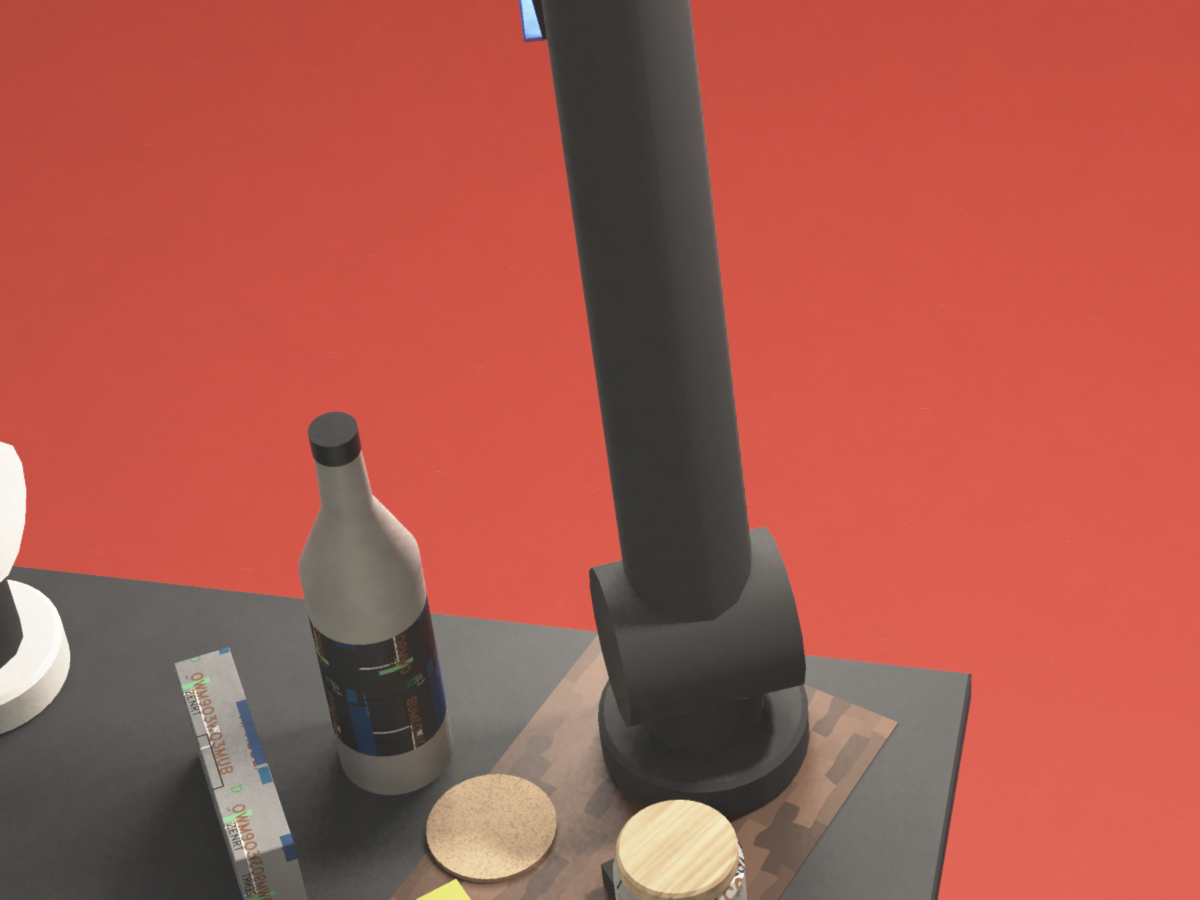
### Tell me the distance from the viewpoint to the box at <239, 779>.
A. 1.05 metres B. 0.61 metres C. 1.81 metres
C.

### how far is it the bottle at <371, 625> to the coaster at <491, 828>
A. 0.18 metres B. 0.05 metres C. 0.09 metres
A.

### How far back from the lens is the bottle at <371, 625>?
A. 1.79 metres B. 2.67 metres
A.

